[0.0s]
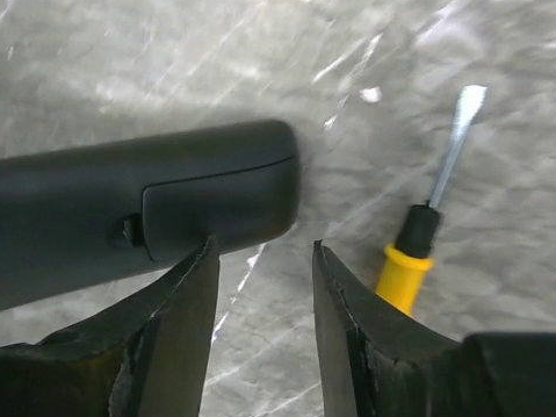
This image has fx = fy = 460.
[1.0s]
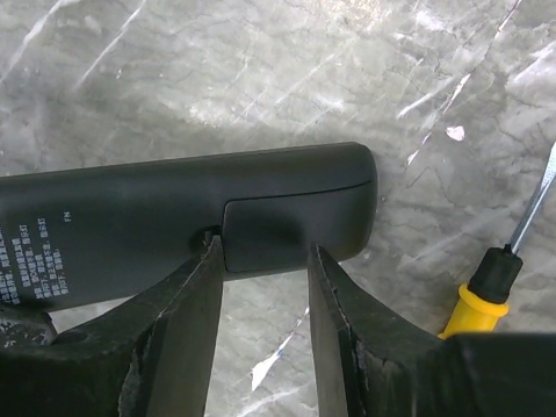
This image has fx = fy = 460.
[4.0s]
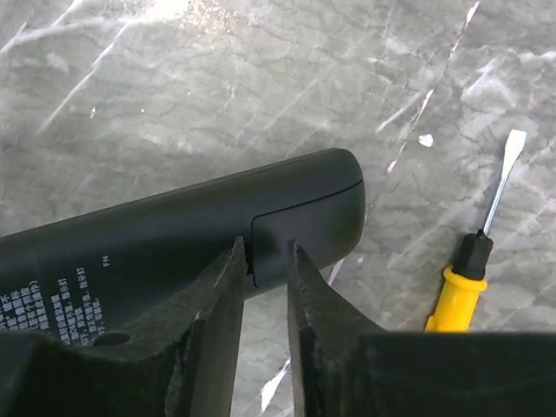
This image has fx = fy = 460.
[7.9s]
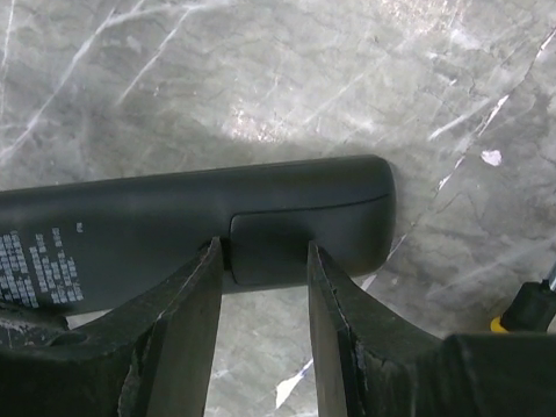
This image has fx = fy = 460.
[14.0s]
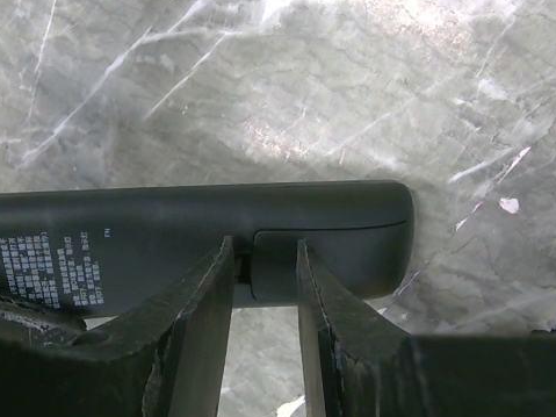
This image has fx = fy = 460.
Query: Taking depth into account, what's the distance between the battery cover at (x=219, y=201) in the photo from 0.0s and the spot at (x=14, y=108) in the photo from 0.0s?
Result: 10.3 cm
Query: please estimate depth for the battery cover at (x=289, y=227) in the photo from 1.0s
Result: 15.6 cm
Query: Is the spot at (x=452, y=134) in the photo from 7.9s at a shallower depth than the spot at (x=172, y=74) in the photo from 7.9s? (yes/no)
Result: yes
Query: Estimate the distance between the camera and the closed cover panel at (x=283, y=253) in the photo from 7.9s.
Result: 15.3 cm
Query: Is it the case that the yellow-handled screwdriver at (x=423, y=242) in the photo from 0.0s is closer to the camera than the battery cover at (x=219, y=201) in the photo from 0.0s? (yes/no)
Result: no
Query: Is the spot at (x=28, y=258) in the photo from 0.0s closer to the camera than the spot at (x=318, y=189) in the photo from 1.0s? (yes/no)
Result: yes
